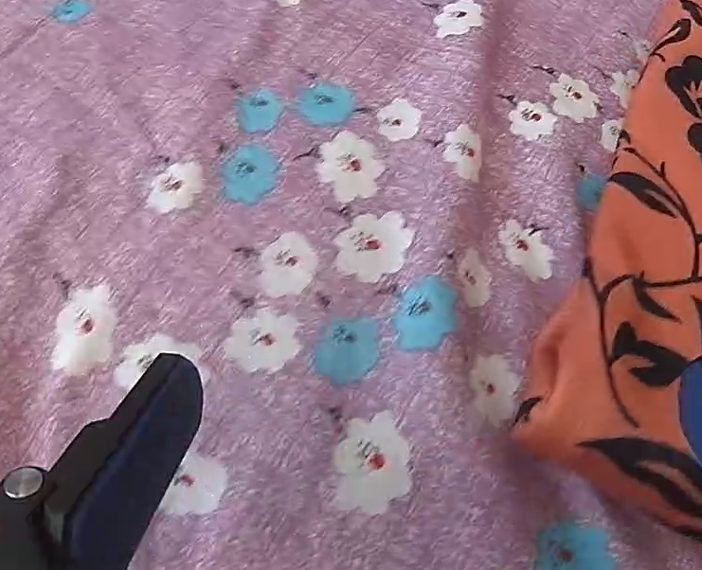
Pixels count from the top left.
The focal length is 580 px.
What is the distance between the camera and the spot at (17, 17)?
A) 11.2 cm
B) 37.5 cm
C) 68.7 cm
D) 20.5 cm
D)
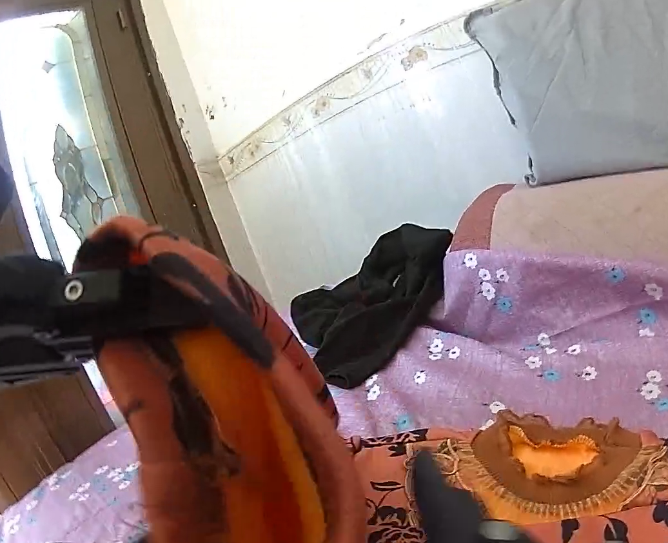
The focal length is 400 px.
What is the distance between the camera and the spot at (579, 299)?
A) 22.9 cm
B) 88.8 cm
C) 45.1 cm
C)
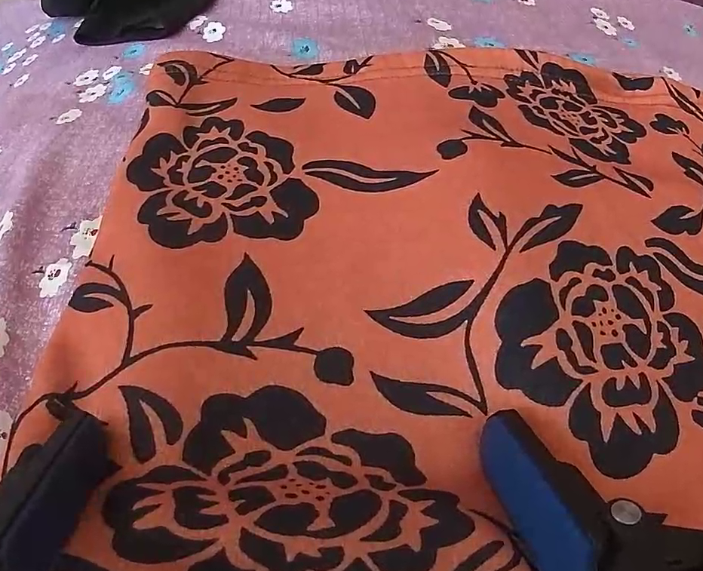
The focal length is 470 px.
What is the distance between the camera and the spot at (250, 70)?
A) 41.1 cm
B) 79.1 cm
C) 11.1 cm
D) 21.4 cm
D)
